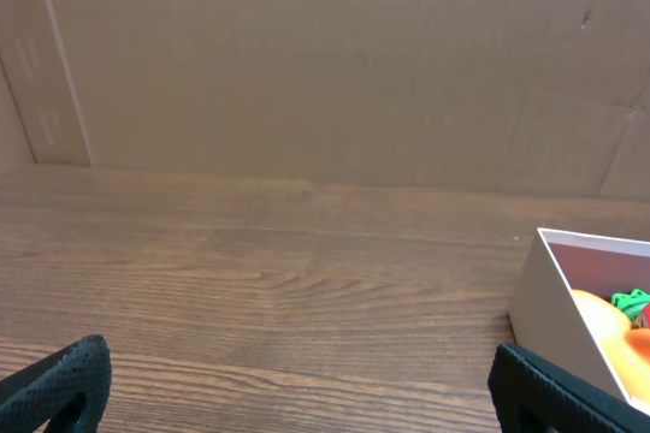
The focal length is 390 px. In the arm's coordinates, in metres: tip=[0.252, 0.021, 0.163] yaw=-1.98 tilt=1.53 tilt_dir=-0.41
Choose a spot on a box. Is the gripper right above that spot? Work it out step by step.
Box: at (603, 265)
Spot straight below the gripper: below the picture
Offset right in the picture ≈ 0.247 m
Offset up in the picture ≈ 0.189 m
Picture right, in the arm's axes = (cos(yaw), sin(yaw)) = (cos(-1.98), sin(-1.98)) = (-0.398, -0.917)
Picture up, in the arm's axes = (-sin(yaw), cos(yaw)) = (0.917, -0.398)
Move = offset right × picture right + offset up × picture up = 0.247 × (-0.398, -0.917) + 0.189 × (0.917, -0.398) = (0.075, -0.302) m
New position = tip + move = (0.252, 0.021) + (0.075, -0.302) = (0.327, -0.281) m
Distance to move = √(0.075² + (-0.302)²) = 0.311 m
Lined up (within 0.02 m)? 0.311 ≥ 0.02, so no
